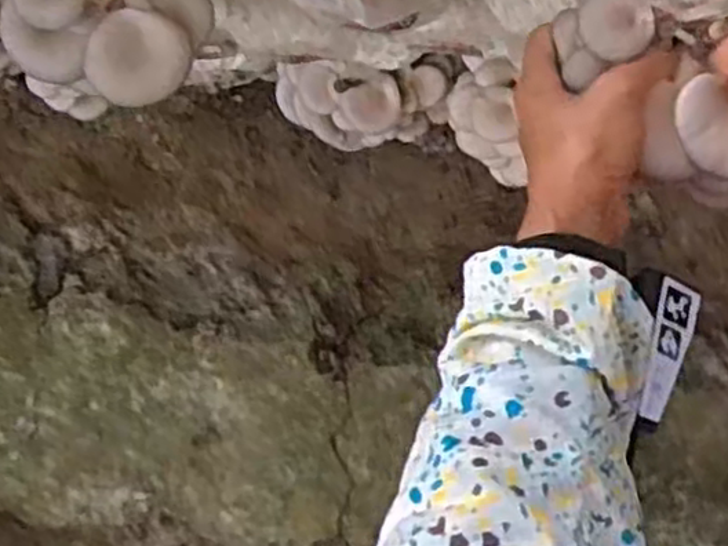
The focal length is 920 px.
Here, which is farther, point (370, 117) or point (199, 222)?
point (199, 222)

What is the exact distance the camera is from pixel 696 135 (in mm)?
398

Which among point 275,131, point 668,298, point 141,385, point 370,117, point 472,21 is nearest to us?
point 668,298

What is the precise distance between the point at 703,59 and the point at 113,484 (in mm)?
959

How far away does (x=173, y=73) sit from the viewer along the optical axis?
0.594 metres

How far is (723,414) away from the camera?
1.125m

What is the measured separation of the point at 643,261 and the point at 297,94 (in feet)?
1.860

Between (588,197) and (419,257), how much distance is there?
88.2cm

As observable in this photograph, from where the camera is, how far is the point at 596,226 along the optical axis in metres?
0.385

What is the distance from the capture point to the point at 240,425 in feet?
3.813

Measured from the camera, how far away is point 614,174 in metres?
0.392

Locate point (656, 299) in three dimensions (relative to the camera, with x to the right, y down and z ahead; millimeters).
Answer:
(125, 11, 392)

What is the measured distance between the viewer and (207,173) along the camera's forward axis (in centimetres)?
126.9

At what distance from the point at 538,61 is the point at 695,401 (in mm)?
801

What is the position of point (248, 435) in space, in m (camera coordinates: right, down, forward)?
(-0.144, 0.202, 1.166)

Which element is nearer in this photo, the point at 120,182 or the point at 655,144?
the point at 655,144

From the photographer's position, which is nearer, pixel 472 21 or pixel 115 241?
pixel 472 21

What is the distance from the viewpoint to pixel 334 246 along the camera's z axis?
125.3 cm

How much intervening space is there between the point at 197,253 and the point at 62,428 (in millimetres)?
280

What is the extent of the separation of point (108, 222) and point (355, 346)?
37.8cm

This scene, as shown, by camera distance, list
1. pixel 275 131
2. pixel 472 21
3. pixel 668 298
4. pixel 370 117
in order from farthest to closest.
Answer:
pixel 275 131
pixel 370 117
pixel 472 21
pixel 668 298

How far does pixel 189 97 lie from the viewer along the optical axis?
4.121ft

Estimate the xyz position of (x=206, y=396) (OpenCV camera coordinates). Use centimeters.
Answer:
(-19.6, 15.2, 114.9)
